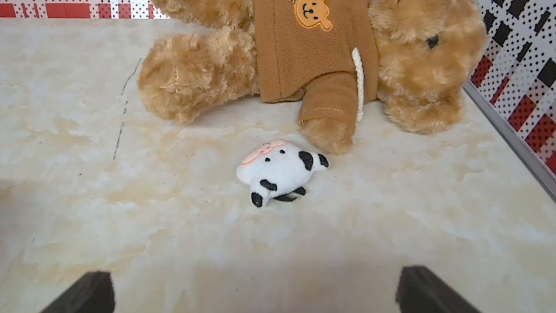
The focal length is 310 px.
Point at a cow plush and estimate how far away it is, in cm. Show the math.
Position in the image: (278, 173)
Endpoints: (249, 189), (314, 152)
Size in pixels = √((314 - 249)² + (189 - 152)²) = 75 px
Actual size ≈ 5.9 cm
Depth = focal length · actual size / size in pixels = 310 · 5.9 / 75 = 24.4 cm
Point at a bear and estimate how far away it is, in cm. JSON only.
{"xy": [309, 34], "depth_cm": 26.6}
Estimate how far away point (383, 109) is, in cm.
32.1
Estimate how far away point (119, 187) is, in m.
0.247
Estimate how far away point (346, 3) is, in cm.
27.2
